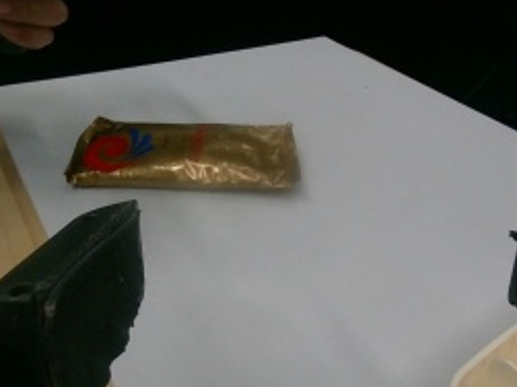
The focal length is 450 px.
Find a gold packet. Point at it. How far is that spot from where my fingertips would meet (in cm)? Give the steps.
Where the fingertips would meet: pixel (316, 239), depth ≈ 11.2 cm
Gold packet: pixel (145, 155), depth ≈ 38.7 cm
Ahead = object depth − fingertip depth = 38.7 − 11.2 = 27.5 cm
Right of the fingertips ≈ -12.6 cm
Down from the fingertips ≈ -5.3 cm
Total distance = √(ahead² + right² + down²) = √(27.5² + (-12.6)² + (-5.3)²) = 30.7 cm
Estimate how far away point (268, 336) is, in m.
0.278
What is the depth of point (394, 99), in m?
0.567
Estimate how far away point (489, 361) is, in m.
0.217
